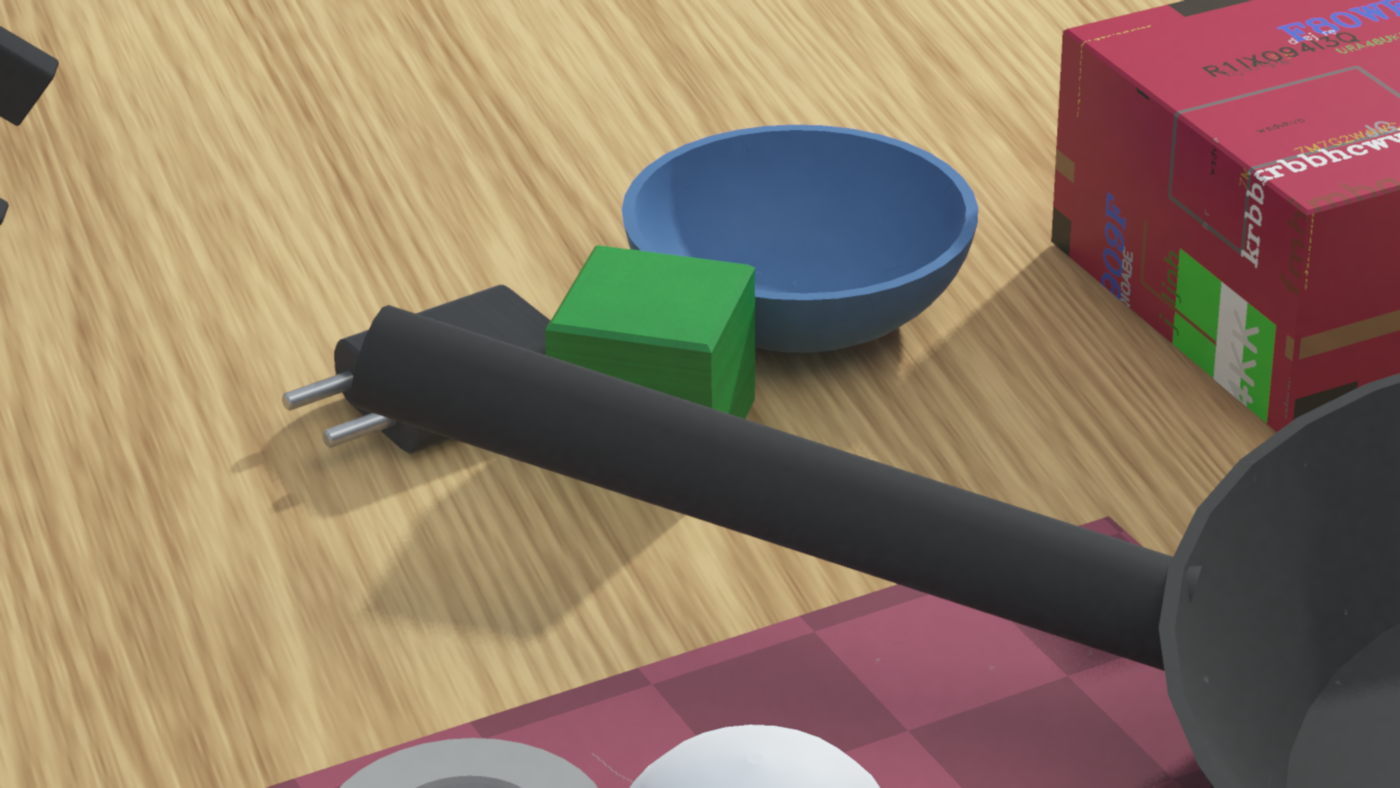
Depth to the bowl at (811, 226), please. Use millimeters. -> 880 mm
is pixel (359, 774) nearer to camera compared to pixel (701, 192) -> yes
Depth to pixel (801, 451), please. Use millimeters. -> 698 mm
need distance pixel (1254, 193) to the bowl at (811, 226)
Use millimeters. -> 130 mm
